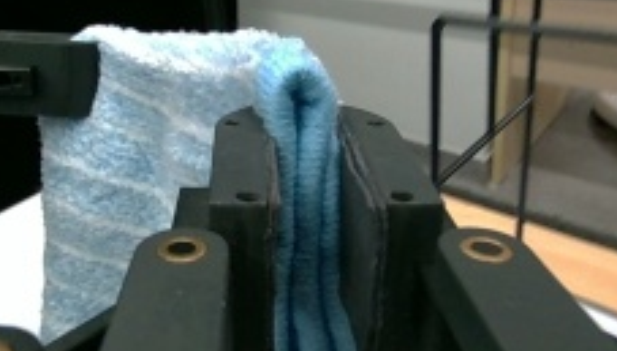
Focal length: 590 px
**Is point [460, 88] located more distant from the camera compared to point [139, 308]? (yes/no)**
yes

**what depth is point [243, 14] at
Report lengths in feet. A rough figure will do.**
about 6 feet

**How far back is point [221, 20] relative to point [4, 311], as seen by the camera, in feet? A rough figure will do.**
about 4 feet

**Between point [221, 20] and point [243, 14], how far is it, in feet? A rough figure will do.**
about 1 foot

**need distance point [460, 88] to point [4, 311]
Report lengths in feet. A rough figure will do.**
about 4 feet

**How far does the camera sit from point [544, 118], in feet? A rough figure will do.**
about 6 feet

**How far apart, point to point, are point [139, 308] and point [544, 118], in feet? A rough figure will do.**
about 7 feet

